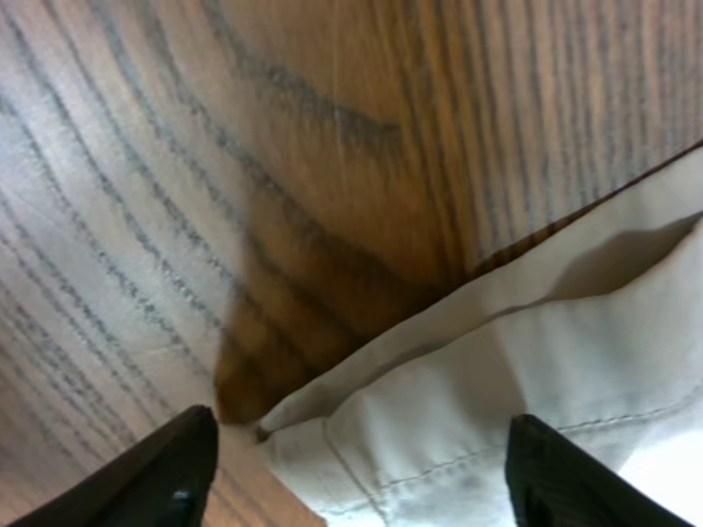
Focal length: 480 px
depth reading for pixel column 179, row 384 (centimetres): 9.9
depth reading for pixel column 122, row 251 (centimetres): 8.8
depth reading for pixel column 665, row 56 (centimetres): 7.5
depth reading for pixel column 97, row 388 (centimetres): 9.9
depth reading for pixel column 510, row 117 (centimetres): 7.9
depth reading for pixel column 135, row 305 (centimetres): 9.2
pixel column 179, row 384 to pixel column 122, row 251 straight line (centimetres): 3.0
